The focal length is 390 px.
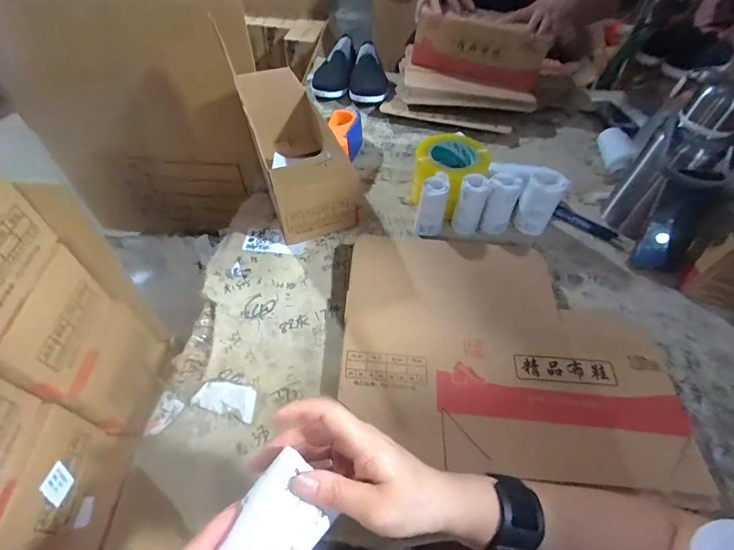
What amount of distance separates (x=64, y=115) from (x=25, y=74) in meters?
0.094

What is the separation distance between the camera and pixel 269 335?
0.539 meters

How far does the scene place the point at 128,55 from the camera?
2.588 feet

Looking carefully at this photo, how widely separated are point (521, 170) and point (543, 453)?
0.443 metres

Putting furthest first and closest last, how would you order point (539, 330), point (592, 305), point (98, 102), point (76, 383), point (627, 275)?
1. point (98, 102)
2. point (627, 275)
3. point (592, 305)
4. point (539, 330)
5. point (76, 383)

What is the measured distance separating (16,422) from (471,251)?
584mm

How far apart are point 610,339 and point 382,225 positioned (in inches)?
15.48

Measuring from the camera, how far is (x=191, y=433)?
45.2 cm

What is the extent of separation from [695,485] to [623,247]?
39.9 centimetres

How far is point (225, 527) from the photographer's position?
0.239m

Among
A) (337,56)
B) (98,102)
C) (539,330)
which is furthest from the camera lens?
(337,56)

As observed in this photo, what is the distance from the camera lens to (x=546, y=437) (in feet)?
1.474

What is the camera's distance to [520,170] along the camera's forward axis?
0.656 metres

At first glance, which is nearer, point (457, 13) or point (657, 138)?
point (657, 138)

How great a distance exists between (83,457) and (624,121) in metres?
1.391

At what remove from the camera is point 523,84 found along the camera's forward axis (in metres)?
1.023

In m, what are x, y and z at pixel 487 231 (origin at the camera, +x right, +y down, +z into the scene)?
(0.217, -0.079, 0.697)

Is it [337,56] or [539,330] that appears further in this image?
[337,56]

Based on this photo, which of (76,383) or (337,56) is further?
(337,56)

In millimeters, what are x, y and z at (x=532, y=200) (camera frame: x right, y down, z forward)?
(278, -125, 650)

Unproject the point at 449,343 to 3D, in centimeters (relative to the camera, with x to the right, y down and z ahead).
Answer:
(11.0, 9.1, 51.5)

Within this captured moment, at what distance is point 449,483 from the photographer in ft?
0.913

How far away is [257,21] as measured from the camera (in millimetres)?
1517
